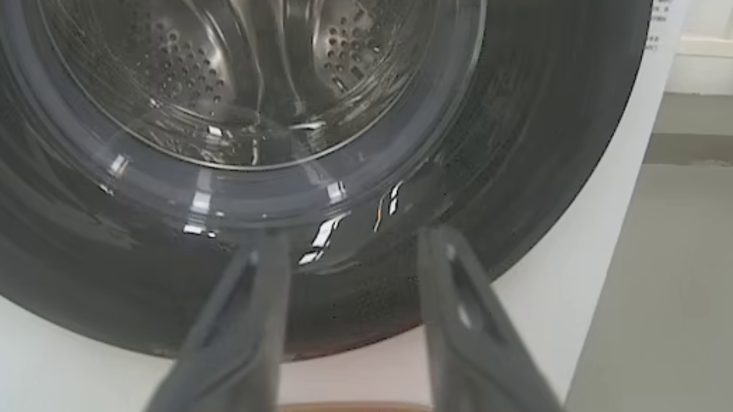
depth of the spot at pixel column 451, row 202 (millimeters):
485
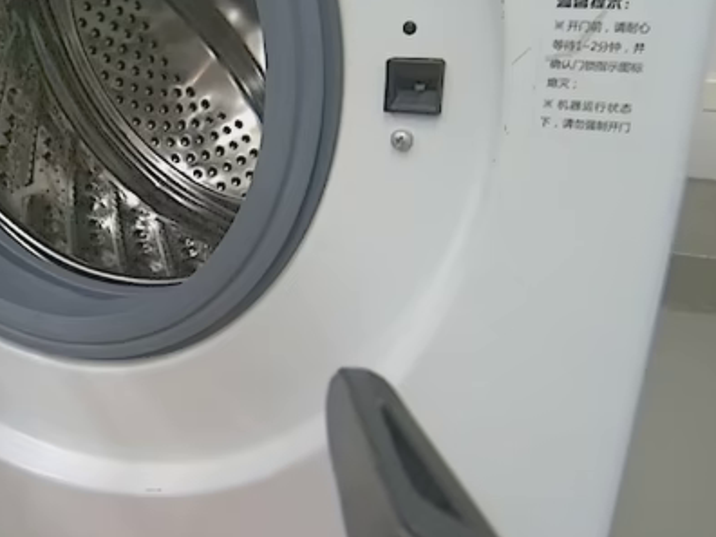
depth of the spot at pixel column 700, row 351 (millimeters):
1107
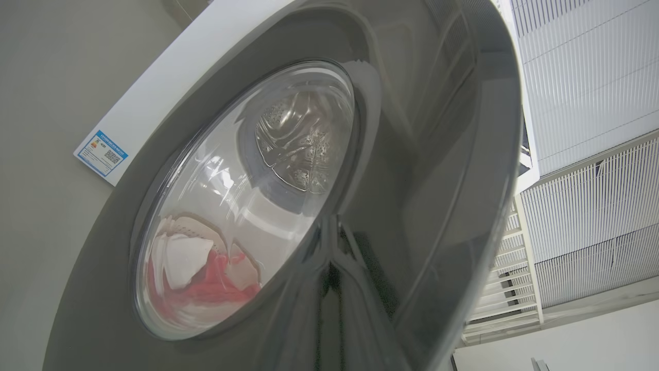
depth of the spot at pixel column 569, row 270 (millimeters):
1892
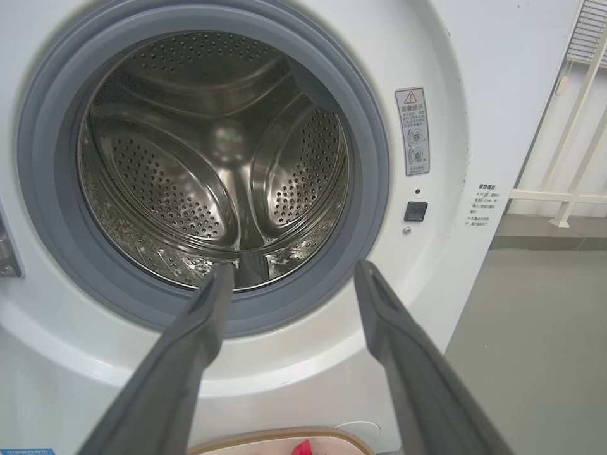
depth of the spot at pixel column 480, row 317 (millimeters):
959
